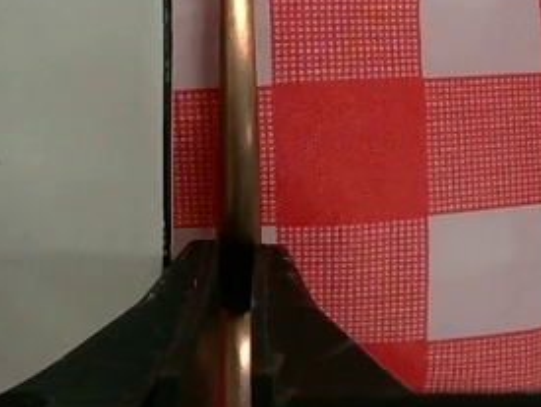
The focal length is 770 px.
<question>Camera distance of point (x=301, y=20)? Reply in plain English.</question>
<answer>Looks like 151 millimetres.</answer>
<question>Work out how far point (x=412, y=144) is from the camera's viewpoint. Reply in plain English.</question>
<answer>Point (x=412, y=144) sits about 161 millimetres away.</answer>
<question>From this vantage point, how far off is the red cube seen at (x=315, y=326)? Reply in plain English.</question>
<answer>No red cube in view, so I can't say.</answer>
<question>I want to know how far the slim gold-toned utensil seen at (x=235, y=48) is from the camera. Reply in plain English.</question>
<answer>Estimated at 140 millimetres.</answer>
